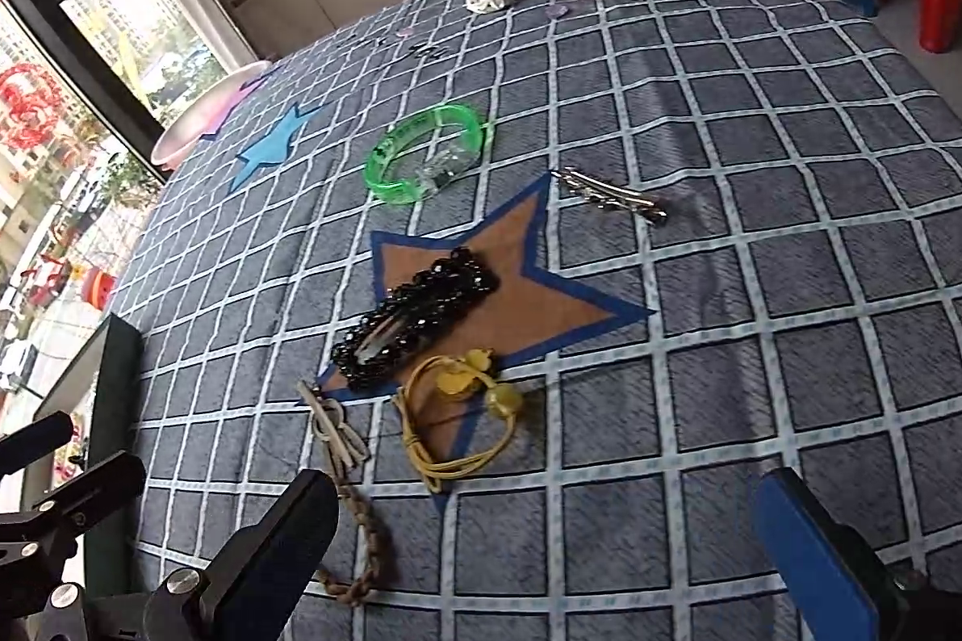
1. What's the camera depth reading for the black beaded clip? In centimetres, please. Answer in a sentence. If it isn't there, say "skip".
Its depth is about 20.8 cm.
2. Find a silver clip. Give the pixel, then the depth in centimetres. If it isn't there, say "skip".
(611, 194), 20.8 cm
